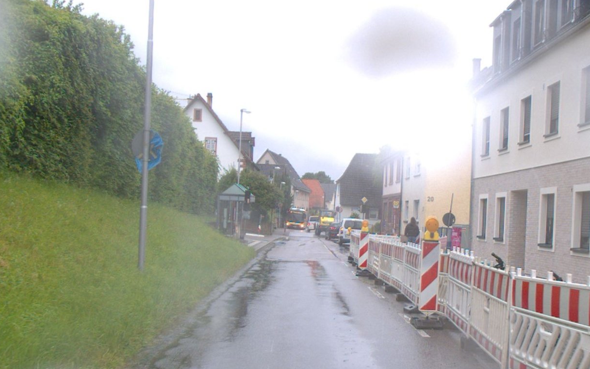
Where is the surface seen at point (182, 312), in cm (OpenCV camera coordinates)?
(-178, 194, 1239)

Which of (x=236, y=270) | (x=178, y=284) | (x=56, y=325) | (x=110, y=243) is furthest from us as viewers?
(x=236, y=270)

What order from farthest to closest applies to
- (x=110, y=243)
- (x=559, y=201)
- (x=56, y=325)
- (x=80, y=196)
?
(x=559, y=201) → (x=80, y=196) → (x=110, y=243) → (x=56, y=325)

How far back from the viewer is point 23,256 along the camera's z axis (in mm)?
10467

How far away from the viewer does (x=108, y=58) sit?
20765 millimetres

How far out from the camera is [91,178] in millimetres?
21771

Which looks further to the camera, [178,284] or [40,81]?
[40,81]

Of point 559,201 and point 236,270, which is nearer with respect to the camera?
point 559,201

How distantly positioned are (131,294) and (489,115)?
19454 mm

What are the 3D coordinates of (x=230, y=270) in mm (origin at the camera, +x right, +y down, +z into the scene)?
(-1860, 2381, 22702)

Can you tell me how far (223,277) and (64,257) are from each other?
8696mm

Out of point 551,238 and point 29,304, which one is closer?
point 29,304

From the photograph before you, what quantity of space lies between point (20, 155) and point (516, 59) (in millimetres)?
17019

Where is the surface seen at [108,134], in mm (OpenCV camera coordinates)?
(-5274, -1343, 22410)

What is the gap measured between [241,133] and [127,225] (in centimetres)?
5493

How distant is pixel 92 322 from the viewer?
28.1ft

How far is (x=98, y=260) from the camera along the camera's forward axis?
42.9ft

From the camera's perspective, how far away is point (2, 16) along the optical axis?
13.9 meters

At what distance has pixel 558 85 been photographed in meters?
21.3

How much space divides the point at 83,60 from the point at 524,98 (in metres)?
13.2

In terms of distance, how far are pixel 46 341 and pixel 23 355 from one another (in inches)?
14.2

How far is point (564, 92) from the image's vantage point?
802 inches

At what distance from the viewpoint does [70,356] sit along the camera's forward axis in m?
7.24
